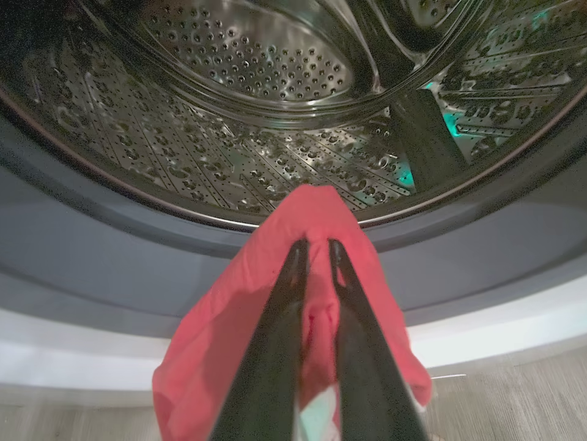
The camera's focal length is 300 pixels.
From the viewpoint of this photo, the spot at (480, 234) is 0.187 m away.
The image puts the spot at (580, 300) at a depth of 0.163 m.
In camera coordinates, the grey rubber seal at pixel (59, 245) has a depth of 0.164 m.
